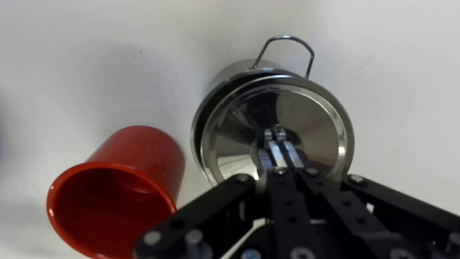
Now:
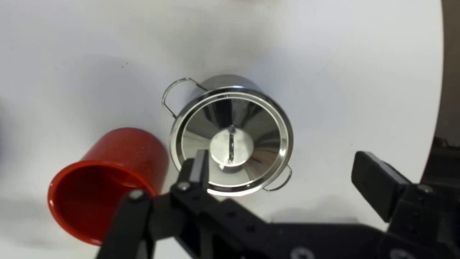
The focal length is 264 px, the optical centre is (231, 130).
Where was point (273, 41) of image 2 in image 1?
[311, 28]
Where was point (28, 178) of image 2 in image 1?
[31, 180]
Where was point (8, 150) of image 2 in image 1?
[9, 148]
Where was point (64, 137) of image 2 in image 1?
[70, 136]
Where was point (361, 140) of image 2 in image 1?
[408, 146]
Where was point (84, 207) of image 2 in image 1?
[89, 215]
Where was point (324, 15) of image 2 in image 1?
out of view
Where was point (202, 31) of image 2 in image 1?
[229, 16]
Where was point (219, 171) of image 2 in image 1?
hidden
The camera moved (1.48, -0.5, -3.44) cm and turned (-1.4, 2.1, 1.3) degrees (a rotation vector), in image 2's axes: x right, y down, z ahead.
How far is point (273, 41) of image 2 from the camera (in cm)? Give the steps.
Same point in image 1: (311, 28)
Lens distortion: small
Without the rotation = (311, 28) rotated by (1.4, -2.1, -1.3) degrees = (299, 20)
Shift in x = 299 - 273 = 26 px
Pixels from centre = 299 - 231 = 68 px
Depth = (focal length * move right - pixels from centre * move ahead) / shift = (264 * 1.48 - 68 * (-3.44)) / 26 = (390.72 - (-233.92)) / 26 = 624.64 / 26 = 24.0 cm
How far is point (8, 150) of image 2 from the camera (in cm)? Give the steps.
Same point in image 1: (9, 148)
Lens distortion: small
Without the rotation = (9, 148) rotated by (1.4, -2.1, -1.3) degrees = (-7, 147)
Shift in x = -7 - 8 = -15 px
Pixels from centre = -7 - 231 = -238 px
Depth = (focal length * move right - pixels from centre * move ahead) / shift = (264 * 1.48 - (-238) * (-3.44)) / (-15) = (390.72 - 818.72) / (-15) = -428 / (-15) = 28.5 cm
